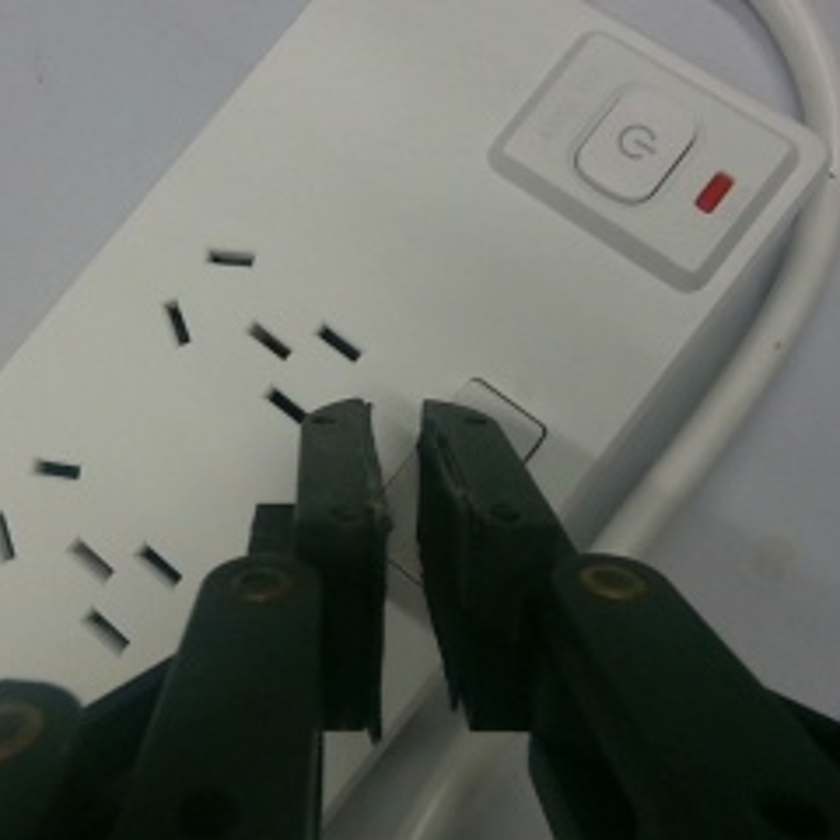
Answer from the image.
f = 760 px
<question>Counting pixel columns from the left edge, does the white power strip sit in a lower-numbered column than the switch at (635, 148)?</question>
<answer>yes</answer>
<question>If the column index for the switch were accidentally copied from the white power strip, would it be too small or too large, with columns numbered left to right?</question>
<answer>too small</answer>
